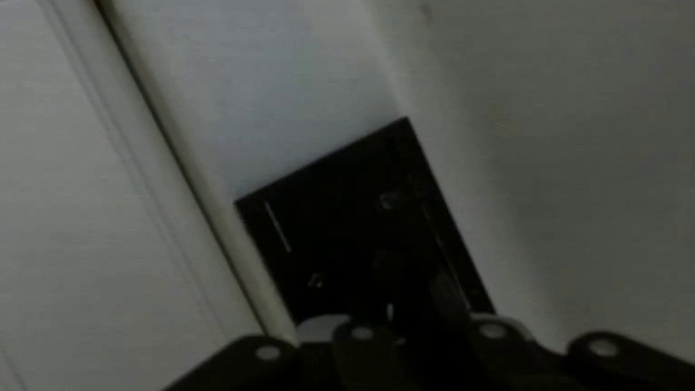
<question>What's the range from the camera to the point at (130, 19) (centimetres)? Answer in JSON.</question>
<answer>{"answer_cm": 16}</answer>
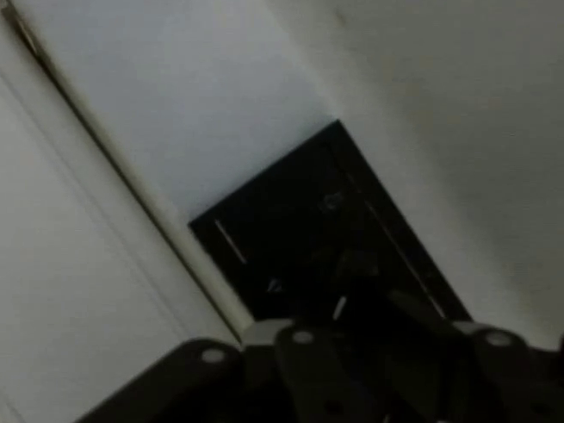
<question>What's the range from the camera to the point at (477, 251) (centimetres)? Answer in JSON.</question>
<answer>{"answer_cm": 18}</answer>
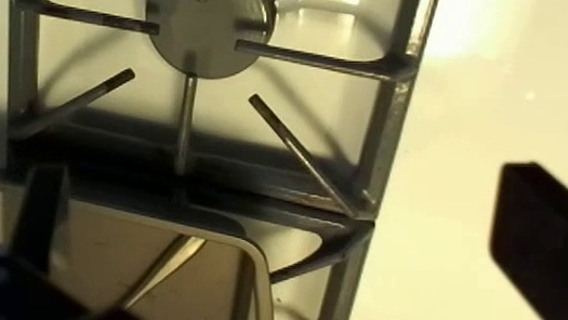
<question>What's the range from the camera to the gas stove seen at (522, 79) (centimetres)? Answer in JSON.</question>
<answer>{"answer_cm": 50}</answer>
